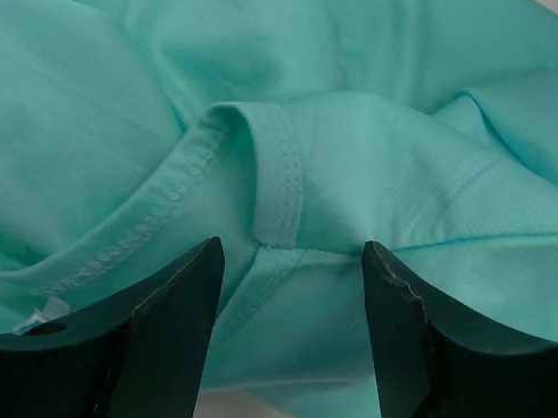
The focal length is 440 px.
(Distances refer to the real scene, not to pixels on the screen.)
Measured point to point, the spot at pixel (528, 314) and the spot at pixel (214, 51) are 141 mm apart.
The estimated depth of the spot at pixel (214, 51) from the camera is 160 mm.
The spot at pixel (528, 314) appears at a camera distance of 139 mm.
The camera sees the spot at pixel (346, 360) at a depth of 151 mm.
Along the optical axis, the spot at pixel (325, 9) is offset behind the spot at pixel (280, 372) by 26 mm.
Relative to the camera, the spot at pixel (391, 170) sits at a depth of 145 mm.
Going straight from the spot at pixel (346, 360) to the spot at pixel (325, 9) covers 137 mm.
